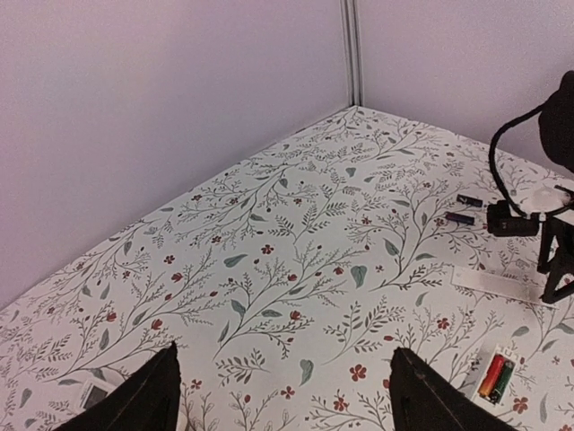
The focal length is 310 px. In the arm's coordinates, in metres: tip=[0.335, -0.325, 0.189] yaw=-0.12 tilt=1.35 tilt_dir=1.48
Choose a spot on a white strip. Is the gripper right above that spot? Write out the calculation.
White strip: pixel (465, 277)
Where the gripper would land: below the picture
Error right in the picture ≈ 0.193 m
Error up in the picture ≈ 0.157 m
Picture right, in the arm's axes = (cos(yaw), sin(yaw)) = (cos(-0.12), sin(-0.12)) = (0.993, -0.120)
Picture up, in the arm's axes = (-sin(yaw), cos(yaw)) = (0.120, 0.993)
Move = error right · picture right + error up · picture up = 0.193 · (0.993, -0.120) + 0.157 · (0.120, 0.993) = (0.210, 0.133) m
New position = tip + move = (0.335, -0.325) + (0.210, 0.133) = (0.545, -0.192) m
Distance to move = √(0.210² + 0.133²) = 0.249 m
Lined up (within 0.02 m)? 0.249 ≥ 0.02, so no
